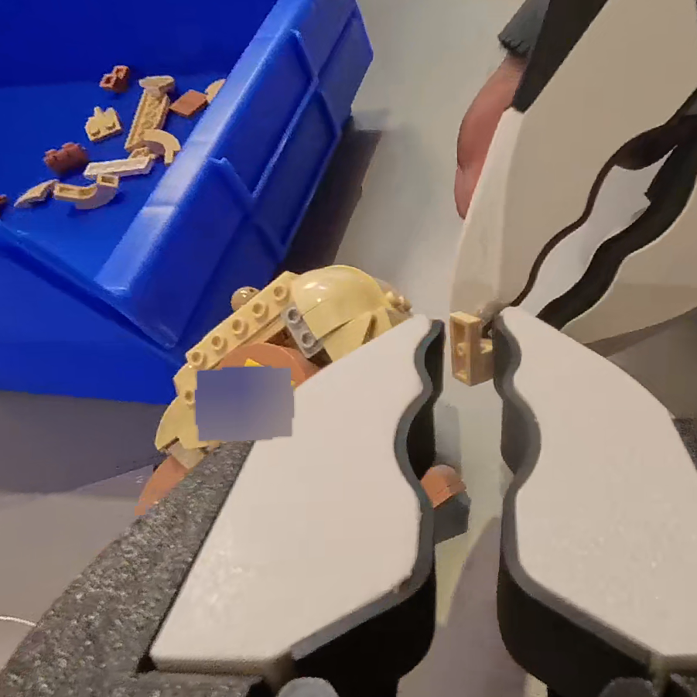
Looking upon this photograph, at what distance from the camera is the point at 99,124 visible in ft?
1.14

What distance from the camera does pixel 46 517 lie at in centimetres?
25.3

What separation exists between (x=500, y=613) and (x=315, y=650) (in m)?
0.02

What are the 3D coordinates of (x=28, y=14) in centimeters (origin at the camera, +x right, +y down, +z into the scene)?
(-15.9, -17.4, 37.2)

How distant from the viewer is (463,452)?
0.690 feet

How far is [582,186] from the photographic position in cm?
13.0

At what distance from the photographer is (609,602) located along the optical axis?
2.49 inches

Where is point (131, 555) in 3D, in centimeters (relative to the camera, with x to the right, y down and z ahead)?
(-2.4, 2.5, 8.0)

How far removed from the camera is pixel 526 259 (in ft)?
0.45

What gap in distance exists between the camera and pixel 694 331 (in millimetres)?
203

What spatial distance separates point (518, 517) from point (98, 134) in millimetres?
330

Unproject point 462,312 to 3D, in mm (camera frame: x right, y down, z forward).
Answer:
(28, -8, 145)

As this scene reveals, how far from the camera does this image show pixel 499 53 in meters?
0.34

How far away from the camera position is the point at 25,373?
0.877 feet
